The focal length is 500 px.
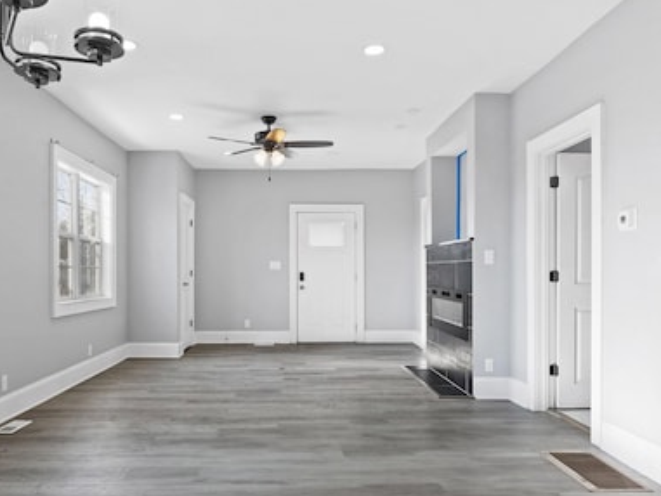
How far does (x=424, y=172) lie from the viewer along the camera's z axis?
7.52 meters

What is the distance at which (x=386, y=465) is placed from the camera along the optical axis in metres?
2.86

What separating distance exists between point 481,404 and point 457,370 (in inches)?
26.6

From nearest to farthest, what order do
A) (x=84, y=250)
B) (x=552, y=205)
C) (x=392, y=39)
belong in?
1. (x=392, y=39)
2. (x=552, y=205)
3. (x=84, y=250)

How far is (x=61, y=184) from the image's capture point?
4.64 m

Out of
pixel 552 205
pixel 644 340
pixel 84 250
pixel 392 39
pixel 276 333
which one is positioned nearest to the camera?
pixel 644 340

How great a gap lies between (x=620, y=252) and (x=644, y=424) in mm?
975

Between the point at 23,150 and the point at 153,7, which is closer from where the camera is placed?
the point at 153,7

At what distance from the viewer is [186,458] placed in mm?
2874

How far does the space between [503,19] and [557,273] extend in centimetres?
196

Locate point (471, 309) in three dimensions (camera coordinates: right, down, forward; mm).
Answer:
(1258, 569, 4671)

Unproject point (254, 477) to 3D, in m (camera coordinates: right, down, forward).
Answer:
(-0.42, 1.25, 2.64)

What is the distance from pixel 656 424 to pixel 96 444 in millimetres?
3270

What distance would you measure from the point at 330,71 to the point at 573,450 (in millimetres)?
3137

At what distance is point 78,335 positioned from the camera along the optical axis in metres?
4.83

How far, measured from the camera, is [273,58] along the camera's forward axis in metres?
3.68

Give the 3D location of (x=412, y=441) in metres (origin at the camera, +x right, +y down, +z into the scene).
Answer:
(0.52, 1.28, 3.30)

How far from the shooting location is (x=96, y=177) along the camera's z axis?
5353 millimetres

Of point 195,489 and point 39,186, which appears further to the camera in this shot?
point 39,186

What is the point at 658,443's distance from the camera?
278cm

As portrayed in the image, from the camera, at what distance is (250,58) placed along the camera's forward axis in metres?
3.66

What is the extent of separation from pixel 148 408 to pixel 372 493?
225cm

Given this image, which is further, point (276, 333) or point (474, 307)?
point (276, 333)
